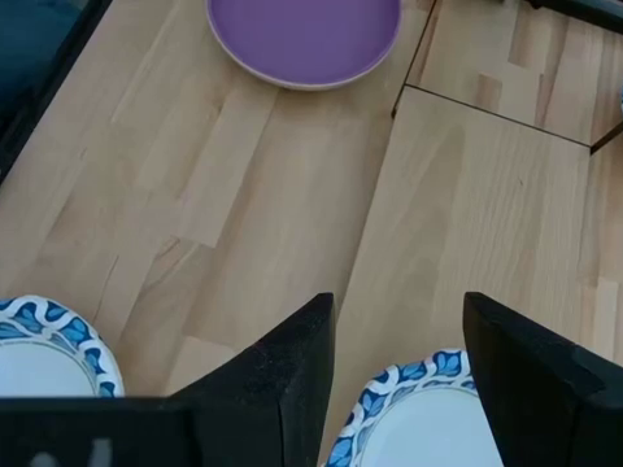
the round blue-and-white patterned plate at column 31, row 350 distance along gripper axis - 18 cm.
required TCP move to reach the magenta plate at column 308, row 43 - Left: 7 cm; up: 9 cm; forward: 40 cm.
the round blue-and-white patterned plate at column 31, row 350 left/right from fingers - Left: 28 cm.
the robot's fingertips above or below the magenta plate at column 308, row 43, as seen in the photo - Below.
